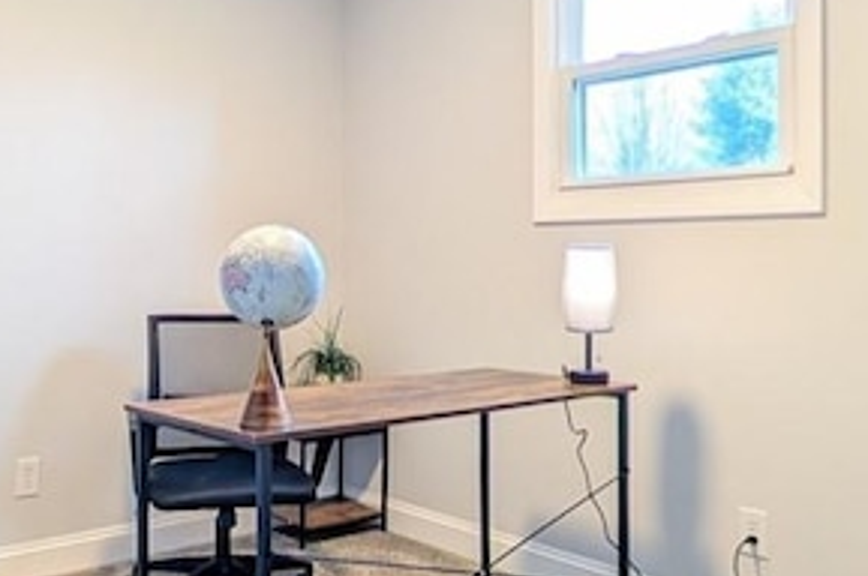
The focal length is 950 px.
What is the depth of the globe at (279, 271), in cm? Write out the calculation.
Edges: (218, 277), (327, 277)
True size: about 22.9 cm
Size in pixels = 327 - 218 = 109 px
Depth = focal length * true size / size in pixels = 950 * 22.9 / 109 = 199.6 cm
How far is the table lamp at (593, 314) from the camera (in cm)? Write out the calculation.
Edges: (589, 243), (589, 385)
True size: about 38.5 cm
Size in pixels = 385 - 243 = 142 px
Depth = focal length * true size / size in pixels = 950 * 38.5 / 142 = 257.6 cm
